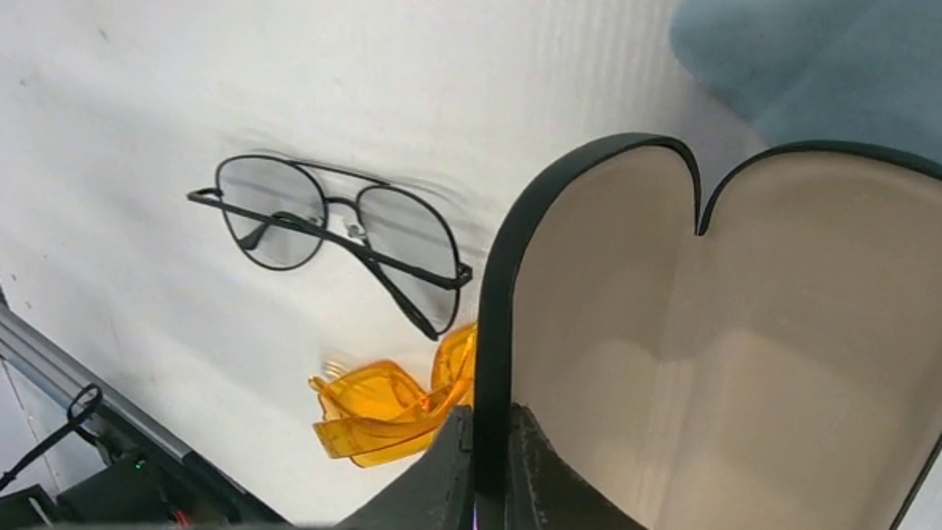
Centering the tool tip on the light-blue cloth at [879, 51] calls for a sideways translation of 7.9 centimeters to the right.
